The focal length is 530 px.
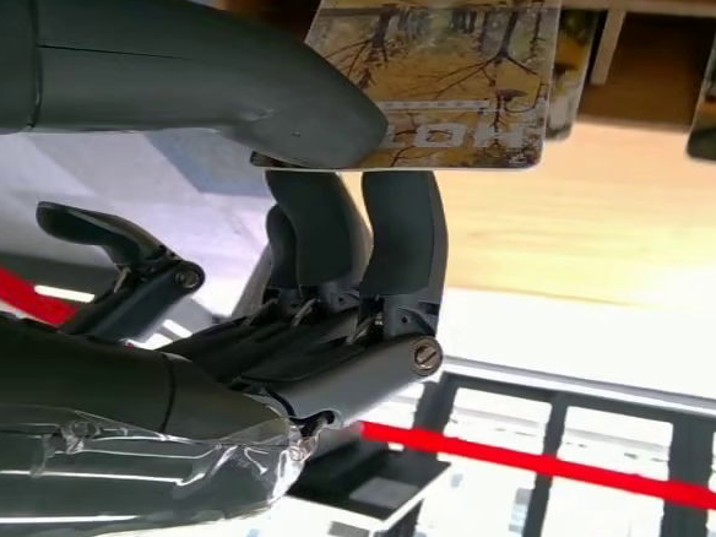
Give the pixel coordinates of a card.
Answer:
(451, 74)

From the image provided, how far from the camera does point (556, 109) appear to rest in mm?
149

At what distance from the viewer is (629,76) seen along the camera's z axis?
160mm

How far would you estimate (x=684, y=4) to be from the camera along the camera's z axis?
13.5 centimetres

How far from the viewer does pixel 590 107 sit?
0.511ft

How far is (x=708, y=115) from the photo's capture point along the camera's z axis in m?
0.147

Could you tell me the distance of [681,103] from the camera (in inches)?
6.04
